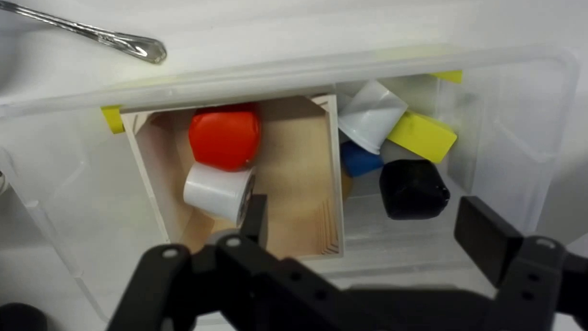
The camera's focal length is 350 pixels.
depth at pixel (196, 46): 28.5 cm.
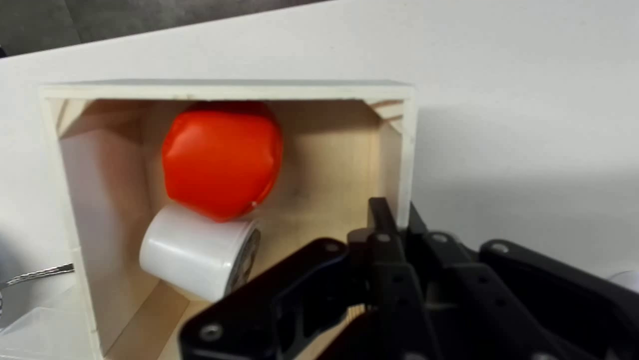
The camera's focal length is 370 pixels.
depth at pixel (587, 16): 21.4 cm.
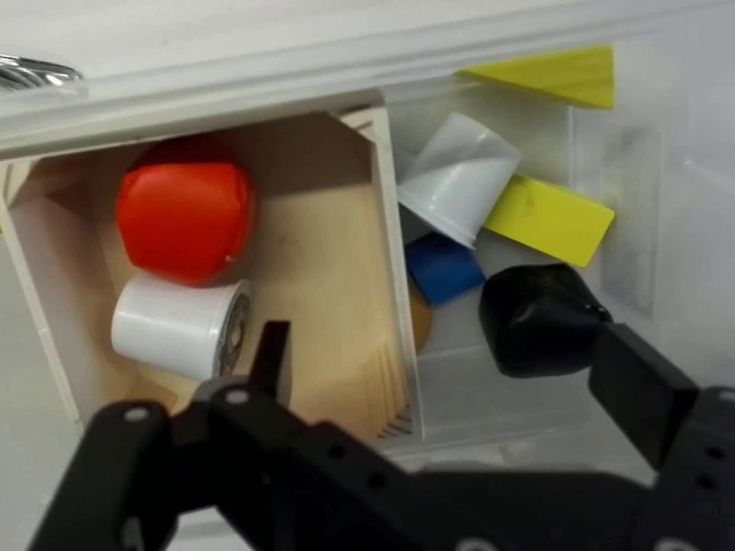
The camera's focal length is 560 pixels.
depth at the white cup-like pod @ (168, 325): 21.5 cm.
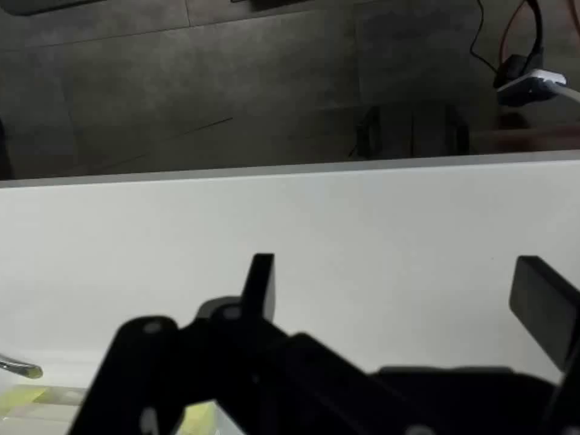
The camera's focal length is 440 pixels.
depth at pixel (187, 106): 137.5 cm.
